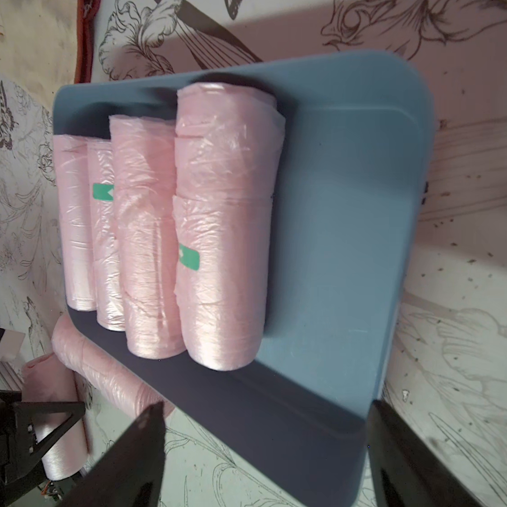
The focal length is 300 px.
Operator: What's the remaining forward stroke to the roll at (143, 137)?
Robot: Along the gripper's pointing direction, the roll at (143, 137) lies ahead of the fingertips by 108 mm.
Operator: What's the remaining forward stroke to the green sticker at (188, 253)?
Robot: Along the gripper's pointing direction, the green sticker at (188, 253) lies ahead of the fingertips by 79 mm.
Operator: Does the green sticker at (188, 253) appear on the right-hand side relative to the gripper?
Robot: No
Operator: Alignment to the roll at (143, 137), two components please: lateral and vertical.
Robot: The horizontal and vertical correction to target the roll at (143, 137) is 68 mm to the left and 66 mm up.
Operator: Along the gripper frame's vertical axis, how far is the green sticker at (188, 253) from where the gripper points?
Robot: In the gripper's frame, the green sticker at (188, 253)'s up/down displacement from the approach line is 15 mm up.
